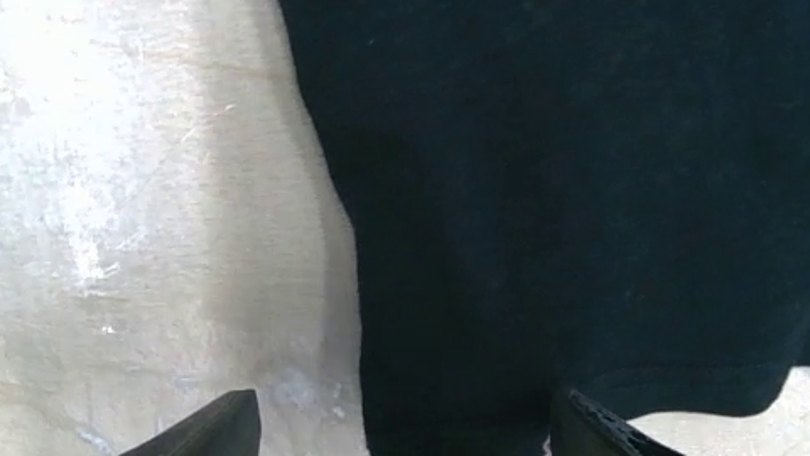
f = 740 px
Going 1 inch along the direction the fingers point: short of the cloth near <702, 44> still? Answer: yes
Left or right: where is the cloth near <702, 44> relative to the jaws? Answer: right
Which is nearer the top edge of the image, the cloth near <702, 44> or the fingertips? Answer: the cloth near <702, 44>
